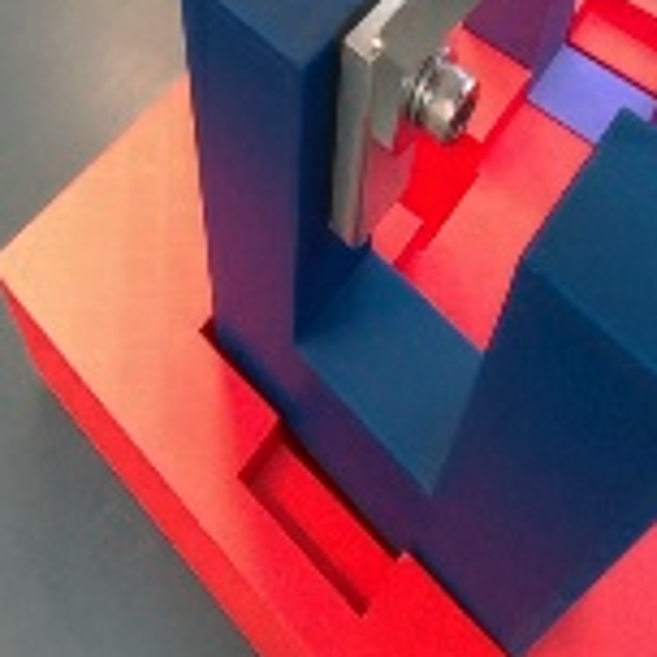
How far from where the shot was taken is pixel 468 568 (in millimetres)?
156

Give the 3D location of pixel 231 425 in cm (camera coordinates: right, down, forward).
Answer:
(-2.6, 1.9, 18.1)

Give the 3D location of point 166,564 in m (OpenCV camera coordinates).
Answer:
(-0.053, 0.058, 0.219)

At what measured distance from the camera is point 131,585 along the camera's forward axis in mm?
215

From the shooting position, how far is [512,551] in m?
0.140

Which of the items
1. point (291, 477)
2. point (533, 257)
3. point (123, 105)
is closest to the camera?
point (533, 257)

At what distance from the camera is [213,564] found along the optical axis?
7.24 inches

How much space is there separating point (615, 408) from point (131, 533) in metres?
0.168

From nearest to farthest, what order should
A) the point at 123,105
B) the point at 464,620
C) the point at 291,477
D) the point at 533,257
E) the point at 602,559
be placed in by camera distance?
1. the point at 533,257
2. the point at 602,559
3. the point at 464,620
4. the point at 291,477
5. the point at 123,105

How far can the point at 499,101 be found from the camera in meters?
0.237

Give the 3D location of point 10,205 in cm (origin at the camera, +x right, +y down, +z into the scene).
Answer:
(-13.6, -3.9, 27.6)

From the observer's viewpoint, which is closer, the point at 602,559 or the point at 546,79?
the point at 602,559

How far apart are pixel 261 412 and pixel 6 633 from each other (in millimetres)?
102

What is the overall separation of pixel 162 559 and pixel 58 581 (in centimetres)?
3.4

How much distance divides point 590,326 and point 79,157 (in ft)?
0.816

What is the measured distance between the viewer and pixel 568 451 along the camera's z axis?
11.1cm

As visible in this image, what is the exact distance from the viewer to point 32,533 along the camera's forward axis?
22.0cm

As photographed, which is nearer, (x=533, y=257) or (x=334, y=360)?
(x=533, y=257)

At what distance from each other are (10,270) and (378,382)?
0.116 m

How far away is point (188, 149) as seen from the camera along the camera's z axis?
8.73 inches

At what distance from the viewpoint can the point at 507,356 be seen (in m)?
0.110

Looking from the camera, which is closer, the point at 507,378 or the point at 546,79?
the point at 507,378

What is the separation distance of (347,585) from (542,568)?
0.055 metres
